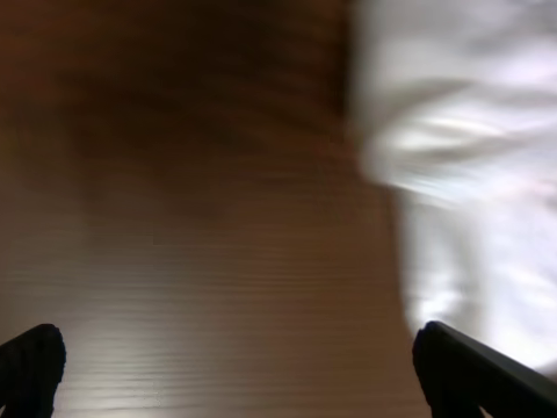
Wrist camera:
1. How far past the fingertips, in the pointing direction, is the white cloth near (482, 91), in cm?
17.5 centimeters from the fingertips.
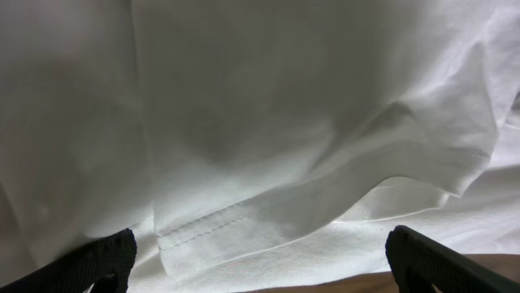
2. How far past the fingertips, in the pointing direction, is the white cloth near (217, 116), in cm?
3.0 centimeters from the fingertips.
